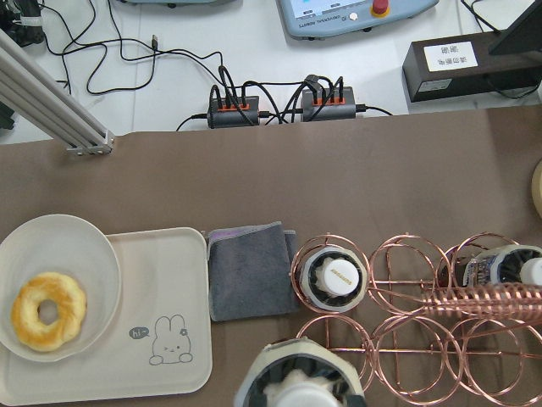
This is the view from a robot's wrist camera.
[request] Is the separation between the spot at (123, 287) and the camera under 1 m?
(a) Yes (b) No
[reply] (a)
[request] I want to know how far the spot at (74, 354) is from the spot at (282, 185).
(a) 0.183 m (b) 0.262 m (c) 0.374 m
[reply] (c)
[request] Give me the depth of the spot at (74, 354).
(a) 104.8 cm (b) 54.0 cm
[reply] (b)
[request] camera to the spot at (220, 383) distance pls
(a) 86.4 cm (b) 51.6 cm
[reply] (b)
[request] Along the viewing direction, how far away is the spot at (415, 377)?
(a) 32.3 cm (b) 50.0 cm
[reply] (b)
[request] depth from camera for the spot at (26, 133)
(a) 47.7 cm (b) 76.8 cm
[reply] (b)
